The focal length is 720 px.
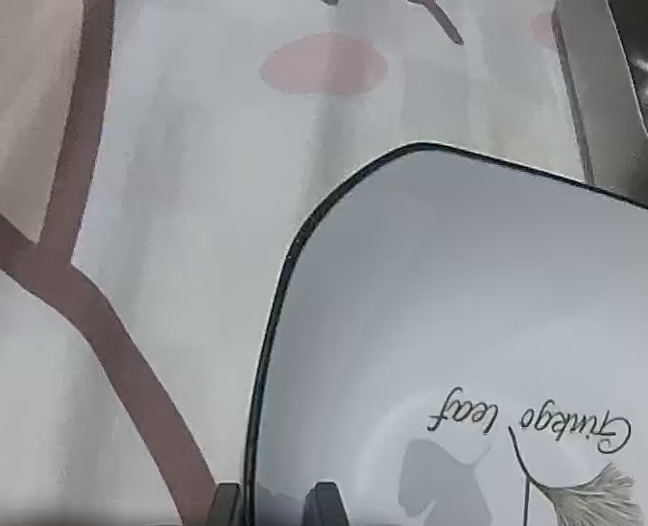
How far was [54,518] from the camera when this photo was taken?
15.6 centimetres

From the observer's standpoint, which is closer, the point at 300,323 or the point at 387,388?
the point at 300,323

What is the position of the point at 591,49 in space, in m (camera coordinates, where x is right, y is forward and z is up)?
(0.112, 0.277, 0.091)

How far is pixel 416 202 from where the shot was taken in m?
0.187

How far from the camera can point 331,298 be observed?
17.4 cm

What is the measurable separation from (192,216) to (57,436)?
7.4 centimetres

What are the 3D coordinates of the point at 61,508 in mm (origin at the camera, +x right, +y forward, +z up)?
(-63, 158, -59)

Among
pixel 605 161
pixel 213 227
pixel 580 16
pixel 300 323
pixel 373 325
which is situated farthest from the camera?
pixel 580 16

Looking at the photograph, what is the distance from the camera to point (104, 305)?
0.603 feet

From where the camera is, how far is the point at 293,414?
163 millimetres

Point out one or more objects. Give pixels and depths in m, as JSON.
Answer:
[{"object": "counter", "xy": [89, 172], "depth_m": 0.199}, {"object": "plate", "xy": [515, 364], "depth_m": 0.208}]

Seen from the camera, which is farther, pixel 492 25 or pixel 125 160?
pixel 492 25

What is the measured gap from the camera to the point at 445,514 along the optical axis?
18.5 cm

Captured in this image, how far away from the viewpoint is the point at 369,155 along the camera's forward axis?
0.239 meters

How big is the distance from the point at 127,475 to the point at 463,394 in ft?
0.314

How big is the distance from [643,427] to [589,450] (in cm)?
2.3

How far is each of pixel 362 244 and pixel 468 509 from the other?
0.260 ft

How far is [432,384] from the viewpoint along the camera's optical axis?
0.197 metres
